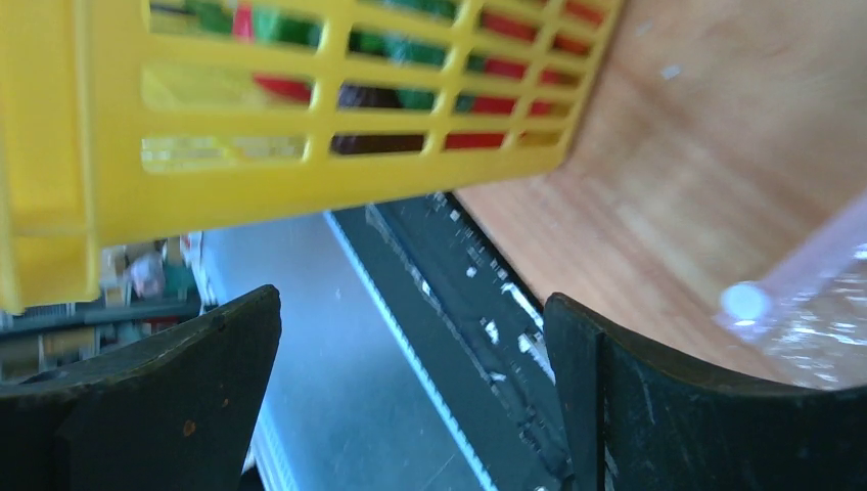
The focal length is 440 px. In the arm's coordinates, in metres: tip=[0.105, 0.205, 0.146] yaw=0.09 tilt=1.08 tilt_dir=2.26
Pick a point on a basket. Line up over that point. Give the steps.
Basket: at (227, 173)
Where the gripper would land: (600, 264)
Offset right in the image ≈ -0.020 m
Offset up in the image ≈ 0.040 m
Image right, in the arm's axes = (cos(yaw), sin(yaw)) = (cos(0.09), sin(0.09)) = (0.996, 0.090)
Image up, in the arm's axes = (-sin(yaw), cos(yaw)) = (-0.090, 0.996)
Move = offset right · image right + offset up · image up = -0.020 · (0.996, 0.090) + 0.040 · (-0.090, 0.996) = (-0.024, 0.038) m
Target = tip + move = (0.105, 0.205) + (-0.024, 0.038) = (0.081, 0.243) m
Length of the move = √((-0.024)² + 0.038²) = 0.045 m
Already lined up (within 0.02 m)? 0.045 ≥ 0.02, so no
